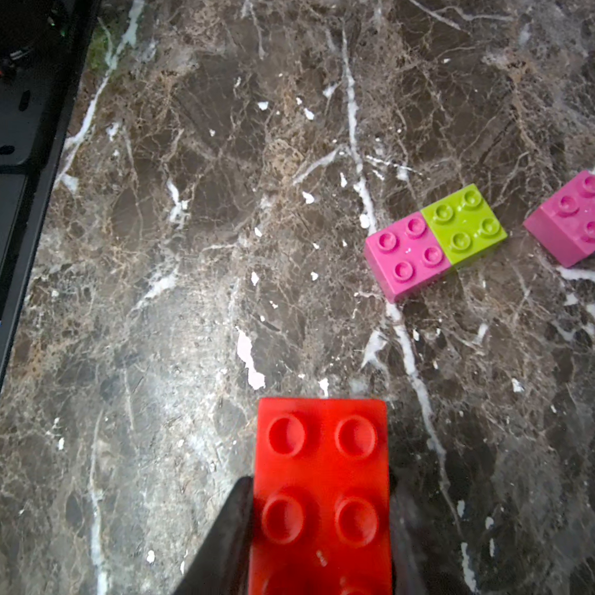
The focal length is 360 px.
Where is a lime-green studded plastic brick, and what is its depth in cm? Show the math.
Pixel: (464, 224)
Edge pixels: (448, 196), (480, 251)
Span in the image = √((480 - 448)² + (251 - 196)²) = 64 px
Real span ≈ 3.1 cm
Distance from the camera = focal length · real span / span in the image = 360 · 3.1 / 64 = 17.4 cm
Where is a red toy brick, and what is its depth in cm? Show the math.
Pixel: (319, 544)
Edge pixels: (254, 497), (388, 497)
Span in the image = 388 - 254 = 134 px
Real span ≈ 3.0 cm
Distance from the camera = focal length · real span / span in the image = 360 · 3.0 / 134 = 8.1 cm
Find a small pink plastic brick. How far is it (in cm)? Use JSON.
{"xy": [580, 217], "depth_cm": 17.5}
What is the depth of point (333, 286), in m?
0.196
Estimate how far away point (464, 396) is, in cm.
17.7
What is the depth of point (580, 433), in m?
0.169
